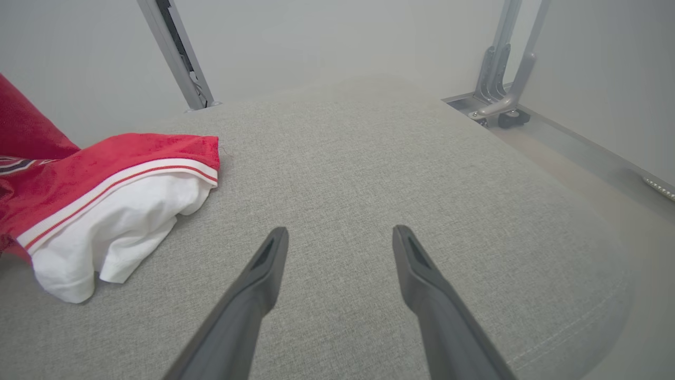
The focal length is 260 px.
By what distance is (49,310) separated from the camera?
179 mm

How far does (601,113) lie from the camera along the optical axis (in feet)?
2.201

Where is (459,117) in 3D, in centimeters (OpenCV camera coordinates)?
(16.5, -12.7, 35.0)

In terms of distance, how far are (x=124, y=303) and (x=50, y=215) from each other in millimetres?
85

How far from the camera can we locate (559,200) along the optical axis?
0.800 feet

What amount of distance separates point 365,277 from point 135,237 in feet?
0.588

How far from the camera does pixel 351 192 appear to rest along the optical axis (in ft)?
0.810

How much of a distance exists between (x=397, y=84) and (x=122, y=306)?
454 mm

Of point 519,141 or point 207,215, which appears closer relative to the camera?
point 207,215

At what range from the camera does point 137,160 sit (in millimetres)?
211

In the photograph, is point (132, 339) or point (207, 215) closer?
point (132, 339)

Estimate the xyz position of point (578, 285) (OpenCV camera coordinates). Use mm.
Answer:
(181, 56, 189)

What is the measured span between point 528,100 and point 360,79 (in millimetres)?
759

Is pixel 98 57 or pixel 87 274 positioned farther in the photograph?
pixel 98 57

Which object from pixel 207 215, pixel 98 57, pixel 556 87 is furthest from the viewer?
pixel 556 87

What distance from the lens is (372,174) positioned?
0.866 ft

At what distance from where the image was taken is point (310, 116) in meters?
0.351

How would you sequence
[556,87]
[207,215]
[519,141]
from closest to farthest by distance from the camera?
1. [207,215]
2. [556,87]
3. [519,141]

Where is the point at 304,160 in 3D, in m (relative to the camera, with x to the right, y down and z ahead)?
(-0.037, -0.055, 0.280)

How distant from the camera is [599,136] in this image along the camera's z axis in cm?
69.8

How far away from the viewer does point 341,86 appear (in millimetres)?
429

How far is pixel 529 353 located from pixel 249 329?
0.186 metres

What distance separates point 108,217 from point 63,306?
0.245ft
